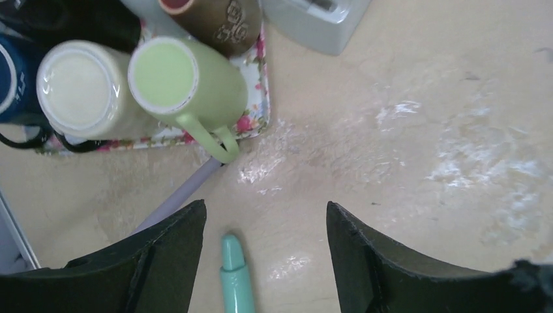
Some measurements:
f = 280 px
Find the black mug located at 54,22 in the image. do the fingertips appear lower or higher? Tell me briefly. The fingertips are lower in the image.
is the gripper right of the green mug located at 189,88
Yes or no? yes
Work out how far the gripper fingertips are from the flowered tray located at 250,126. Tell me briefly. roughly 17.0 cm
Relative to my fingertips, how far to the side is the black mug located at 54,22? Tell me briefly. Looks like 17.9 cm left.
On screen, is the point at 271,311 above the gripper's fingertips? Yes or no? No.
